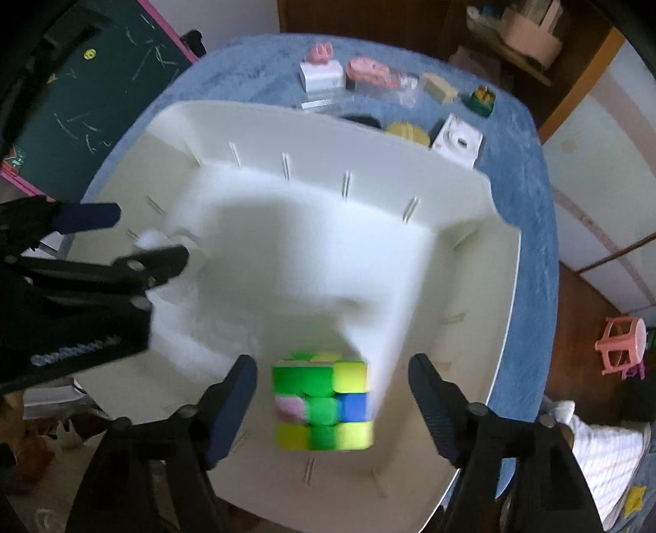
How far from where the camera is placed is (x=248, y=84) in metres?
0.304

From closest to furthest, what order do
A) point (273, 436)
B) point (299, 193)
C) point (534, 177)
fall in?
point (273, 436) → point (299, 193) → point (534, 177)

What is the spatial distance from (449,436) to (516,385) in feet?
0.623

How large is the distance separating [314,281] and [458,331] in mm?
119

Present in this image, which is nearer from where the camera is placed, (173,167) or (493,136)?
(173,167)

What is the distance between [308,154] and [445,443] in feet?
0.687

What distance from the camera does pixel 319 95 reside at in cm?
28.9

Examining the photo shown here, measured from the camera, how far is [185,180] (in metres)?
0.243

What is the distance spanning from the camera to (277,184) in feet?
0.783

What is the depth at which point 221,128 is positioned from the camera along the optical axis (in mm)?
198

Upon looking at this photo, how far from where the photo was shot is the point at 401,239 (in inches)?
8.71

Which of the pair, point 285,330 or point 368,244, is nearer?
point 285,330

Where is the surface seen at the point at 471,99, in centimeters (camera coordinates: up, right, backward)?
(26.0, 21.2, -28.4)

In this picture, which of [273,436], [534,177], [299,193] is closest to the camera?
[273,436]

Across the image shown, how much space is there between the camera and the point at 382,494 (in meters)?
0.131

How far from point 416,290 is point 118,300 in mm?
203

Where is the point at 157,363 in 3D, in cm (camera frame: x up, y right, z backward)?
(-8.4, -15.6, -18.5)

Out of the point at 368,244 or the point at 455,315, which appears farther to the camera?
the point at 368,244

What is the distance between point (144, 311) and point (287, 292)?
140mm

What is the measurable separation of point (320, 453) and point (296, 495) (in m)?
0.056

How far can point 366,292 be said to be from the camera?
0.678ft

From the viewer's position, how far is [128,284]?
0.256 feet

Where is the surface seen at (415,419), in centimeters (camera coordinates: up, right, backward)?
(-11.5, 6.6, -16.3)
